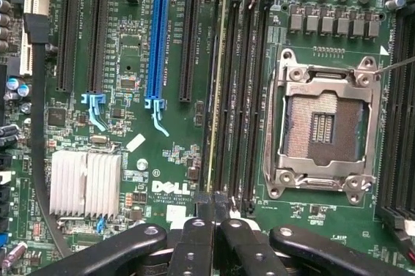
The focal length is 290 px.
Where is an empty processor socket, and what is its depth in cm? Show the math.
Pixel: (323, 122)
Endpoints: (318, 190), (327, 66)
Size in pixels = √((327 - 318)² + (190 - 66)²) = 124 px
True size ≈ 8.4 cm
Depth = focal length × true size / size in pixels = 290 × 8.4 / 124 = 19.6 cm
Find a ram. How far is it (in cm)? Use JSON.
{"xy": [213, 93], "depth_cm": 19.6}
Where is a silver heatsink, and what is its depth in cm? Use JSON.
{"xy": [85, 180], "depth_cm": 19.4}
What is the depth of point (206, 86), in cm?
19.9
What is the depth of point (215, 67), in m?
0.196
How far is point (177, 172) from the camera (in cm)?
20.1
